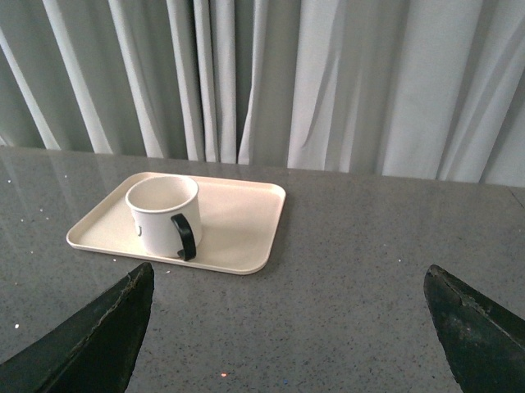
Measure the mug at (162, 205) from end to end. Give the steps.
Real span ≈ 11.5 cm
Edge pixels: (160, 176), (167, 256)
Apparent span = √((167 - 160)² + (256 - 176)²) = 80 px
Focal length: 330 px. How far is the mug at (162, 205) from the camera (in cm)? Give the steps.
Distance from the camera = focal length · real span / apparent span = 330 · 11.5 / 80 = 47.4 cm
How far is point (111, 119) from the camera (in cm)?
71.8
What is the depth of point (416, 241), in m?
0.48
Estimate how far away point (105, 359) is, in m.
0.07
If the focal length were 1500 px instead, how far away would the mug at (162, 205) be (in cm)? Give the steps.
Distance from the camera = focal length · real span / apparent span = 1500 · 11.5 / 80 = 215.6 cm
